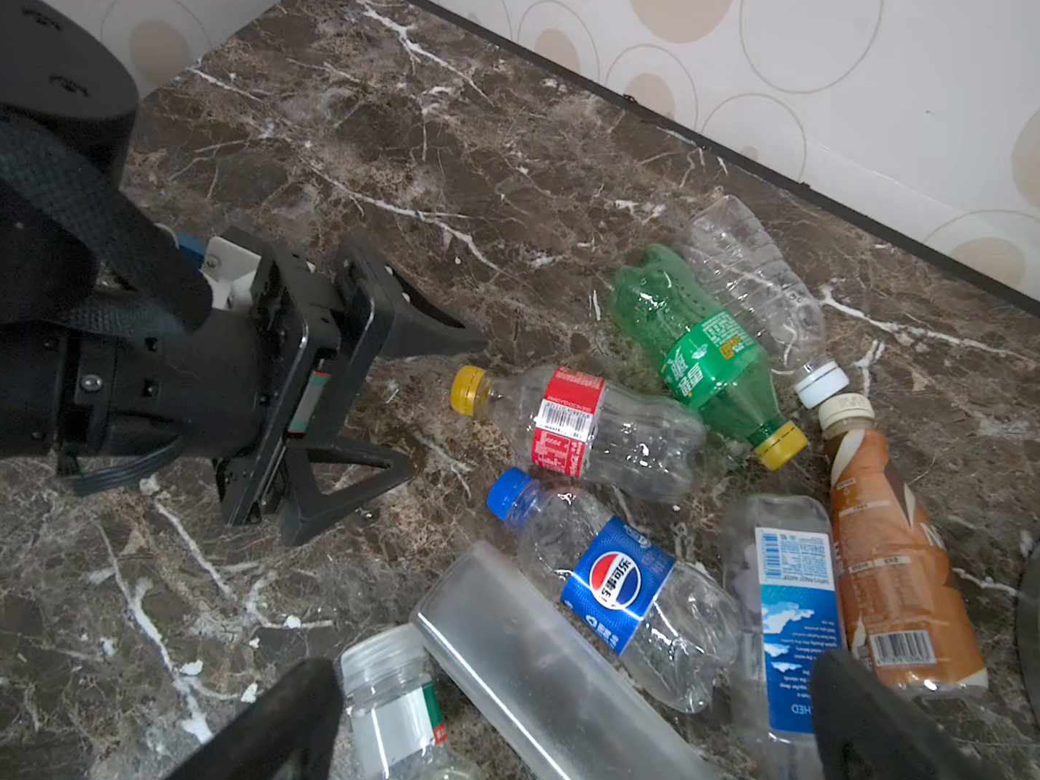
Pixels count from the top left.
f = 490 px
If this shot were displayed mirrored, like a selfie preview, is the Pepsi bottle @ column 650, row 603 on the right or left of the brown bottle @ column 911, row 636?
right

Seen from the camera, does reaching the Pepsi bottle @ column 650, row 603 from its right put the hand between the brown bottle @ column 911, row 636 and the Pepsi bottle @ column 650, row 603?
yes

